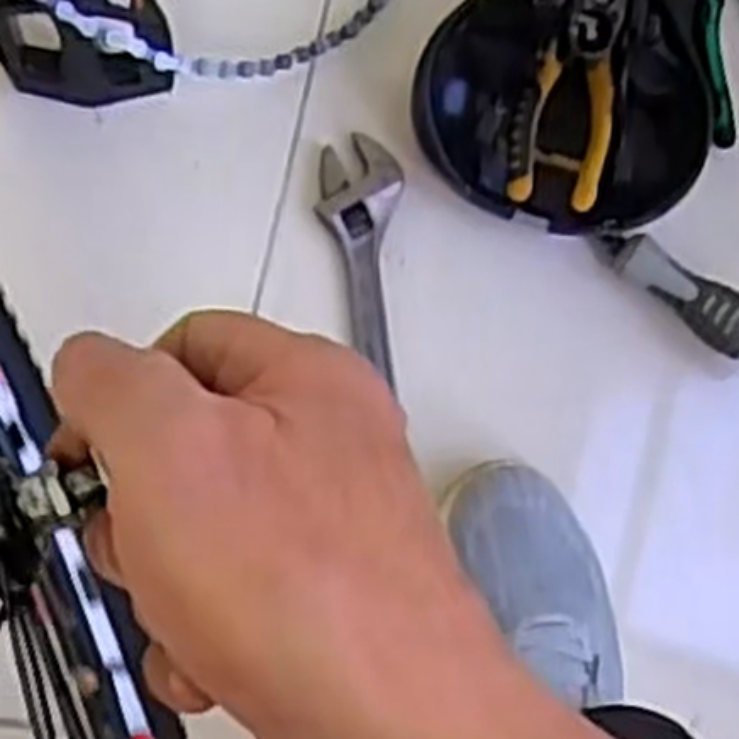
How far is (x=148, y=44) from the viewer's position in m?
0.668

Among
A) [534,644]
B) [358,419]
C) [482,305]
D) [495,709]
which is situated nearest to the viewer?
[495,709]

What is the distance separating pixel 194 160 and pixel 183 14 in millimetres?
78

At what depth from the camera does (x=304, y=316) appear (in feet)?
2.460

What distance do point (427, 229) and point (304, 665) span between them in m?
0.540

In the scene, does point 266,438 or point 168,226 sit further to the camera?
point 168,226

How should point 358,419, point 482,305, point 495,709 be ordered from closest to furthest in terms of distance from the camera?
point 495,709 → point 358,419 → point 482,305

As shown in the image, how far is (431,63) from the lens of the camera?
72.6 centimetres

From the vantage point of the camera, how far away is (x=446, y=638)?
243 mm

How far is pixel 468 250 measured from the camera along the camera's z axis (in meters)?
0.763

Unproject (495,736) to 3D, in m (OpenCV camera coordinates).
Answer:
(0.023, 0.065, 0.231)

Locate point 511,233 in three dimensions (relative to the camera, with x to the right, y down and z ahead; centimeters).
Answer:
(8.1, -7.7, 76.2)

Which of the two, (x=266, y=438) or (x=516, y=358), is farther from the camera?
(x=516, y=358)

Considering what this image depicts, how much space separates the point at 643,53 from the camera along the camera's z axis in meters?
0.714

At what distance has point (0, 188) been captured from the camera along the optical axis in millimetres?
739

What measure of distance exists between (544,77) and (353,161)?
0.114 m

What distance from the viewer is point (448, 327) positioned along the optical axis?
0.769 m

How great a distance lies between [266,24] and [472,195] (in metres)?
0.145

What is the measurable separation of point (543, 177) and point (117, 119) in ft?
0.763

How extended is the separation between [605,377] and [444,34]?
211 mm

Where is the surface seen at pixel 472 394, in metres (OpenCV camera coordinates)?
(0.060, 0.015, 0.776)

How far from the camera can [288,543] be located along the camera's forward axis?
245 millimetres

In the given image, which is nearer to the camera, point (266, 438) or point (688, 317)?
point (266, 438)
